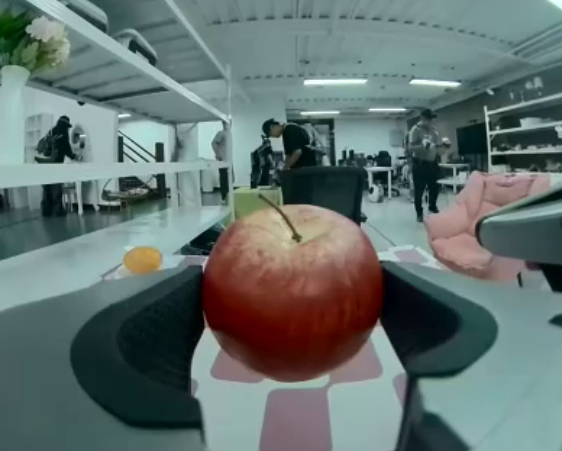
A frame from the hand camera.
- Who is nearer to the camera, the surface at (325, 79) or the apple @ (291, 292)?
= apple @ (291, 292)
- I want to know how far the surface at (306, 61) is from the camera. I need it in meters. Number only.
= 3.26
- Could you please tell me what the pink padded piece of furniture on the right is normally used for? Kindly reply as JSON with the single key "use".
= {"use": "sitting on"}
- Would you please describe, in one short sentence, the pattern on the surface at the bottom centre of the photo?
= It has a pattern of pink and white blocks, rather like checks.
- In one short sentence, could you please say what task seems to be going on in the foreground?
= A gripper seems to be picking up or moving an apple.
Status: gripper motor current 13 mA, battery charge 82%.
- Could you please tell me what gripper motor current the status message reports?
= 13 mA
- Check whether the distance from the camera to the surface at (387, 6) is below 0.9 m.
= no
